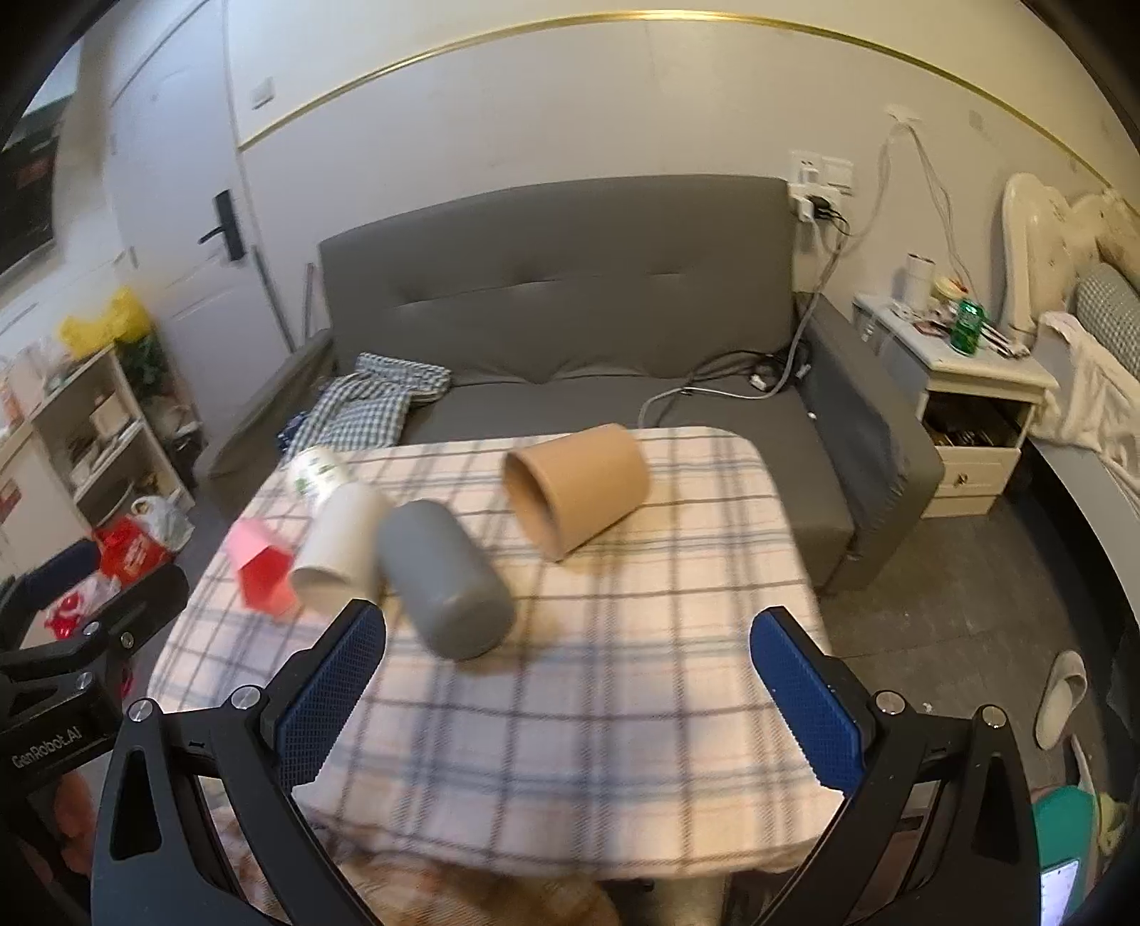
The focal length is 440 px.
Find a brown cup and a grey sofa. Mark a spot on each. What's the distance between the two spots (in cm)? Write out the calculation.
Brown cup: at (581, 496), depth: about 29.5 cm
Grey sofa: at (571, 285), depth: about 88.6 cm
Difference across the image: about 42.9 cm
Depth difference = 88.6 - 29.5 = 59.1 cm
Distance = sqrt(difference across the image^2 + depth difference^2) = sqrt(42.9^2 + 59.1^2) = 73.0 cm
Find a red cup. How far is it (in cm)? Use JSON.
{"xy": [264, 567], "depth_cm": 30.6}
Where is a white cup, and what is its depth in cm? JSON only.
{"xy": [343, 545], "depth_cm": 28.6}
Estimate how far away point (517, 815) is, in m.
0.19
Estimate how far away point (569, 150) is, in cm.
79.1
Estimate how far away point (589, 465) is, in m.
0.30
